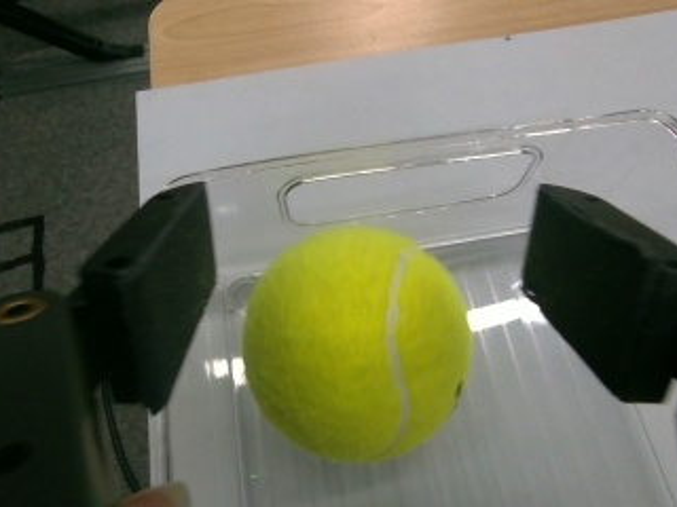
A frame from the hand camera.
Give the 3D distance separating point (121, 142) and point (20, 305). 109cm
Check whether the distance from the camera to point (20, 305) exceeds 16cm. no
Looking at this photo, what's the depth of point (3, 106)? 109cm
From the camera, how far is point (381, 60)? 25cm
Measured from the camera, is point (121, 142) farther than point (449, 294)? yes
